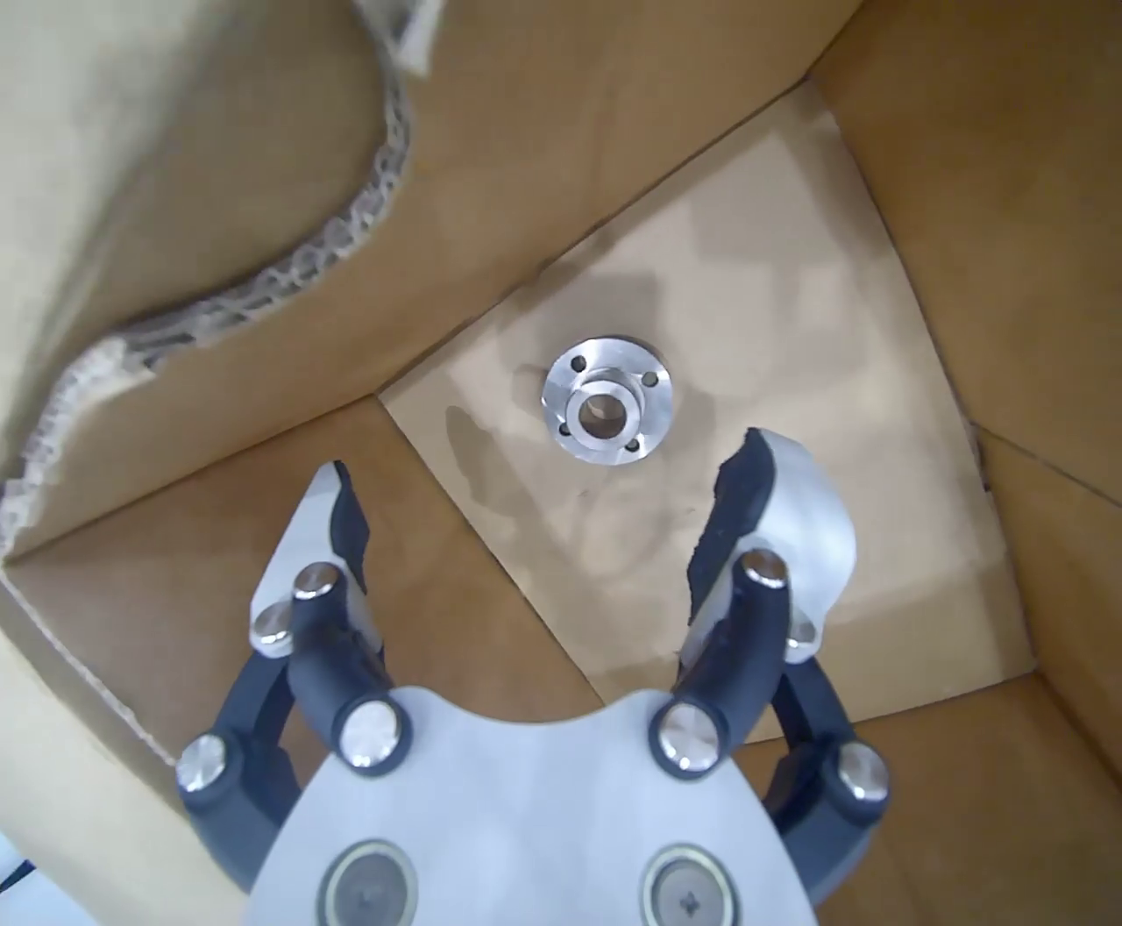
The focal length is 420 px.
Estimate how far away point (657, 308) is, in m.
0.17
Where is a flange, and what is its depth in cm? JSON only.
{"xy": [609, 394], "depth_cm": 16.8}
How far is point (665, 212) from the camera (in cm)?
15.3
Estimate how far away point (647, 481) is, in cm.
19.5
